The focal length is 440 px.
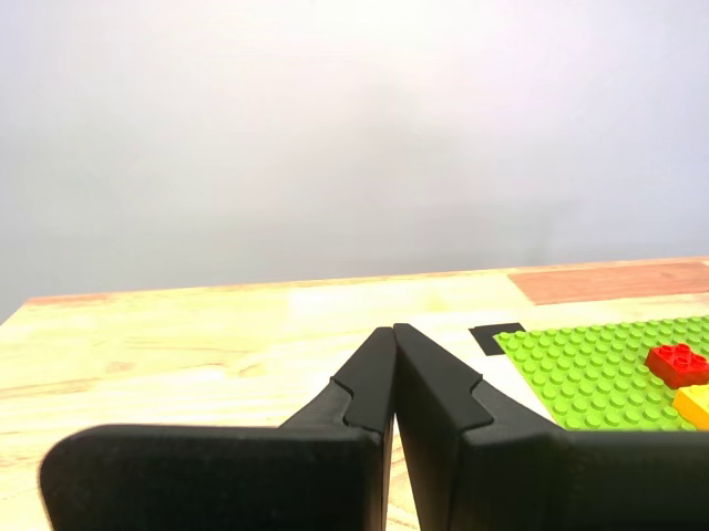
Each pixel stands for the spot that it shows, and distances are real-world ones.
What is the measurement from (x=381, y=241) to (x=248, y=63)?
499 millimetres

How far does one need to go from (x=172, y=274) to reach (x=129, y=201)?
0.638 feet

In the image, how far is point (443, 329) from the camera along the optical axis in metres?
0.429

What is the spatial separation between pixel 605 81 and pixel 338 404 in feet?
3.908

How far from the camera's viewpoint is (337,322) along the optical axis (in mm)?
440

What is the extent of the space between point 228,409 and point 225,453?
0.322 metres

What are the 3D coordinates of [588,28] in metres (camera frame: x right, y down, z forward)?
(0.520, -0.518, 0.944)

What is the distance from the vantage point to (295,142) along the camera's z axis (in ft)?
3.146

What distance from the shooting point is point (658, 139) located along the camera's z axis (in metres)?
1.077

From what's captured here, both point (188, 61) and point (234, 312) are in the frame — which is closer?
point (234, 312)

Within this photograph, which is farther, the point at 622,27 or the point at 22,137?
the point at 622,27

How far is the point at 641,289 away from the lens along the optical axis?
0.510 m

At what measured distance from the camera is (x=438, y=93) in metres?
0.960

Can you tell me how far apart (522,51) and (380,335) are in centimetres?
104.4

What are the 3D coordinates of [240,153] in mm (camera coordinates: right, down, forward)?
(-241, -244, 952)

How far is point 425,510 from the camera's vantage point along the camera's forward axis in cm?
7.7

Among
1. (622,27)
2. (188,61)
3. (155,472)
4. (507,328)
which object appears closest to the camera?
(155,472)

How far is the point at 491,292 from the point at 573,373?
149 mm

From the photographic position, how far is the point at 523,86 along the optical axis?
979 mm

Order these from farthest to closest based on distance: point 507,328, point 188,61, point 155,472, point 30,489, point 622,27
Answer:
point 622,27 → point 188,61 → point 507,328 → point 30,489 → point 155,472

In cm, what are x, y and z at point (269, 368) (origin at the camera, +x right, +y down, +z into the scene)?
(-7.0, 9.0, 37.4)

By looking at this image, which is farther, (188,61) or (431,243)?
(431,243)

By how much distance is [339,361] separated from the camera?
0.383 meters
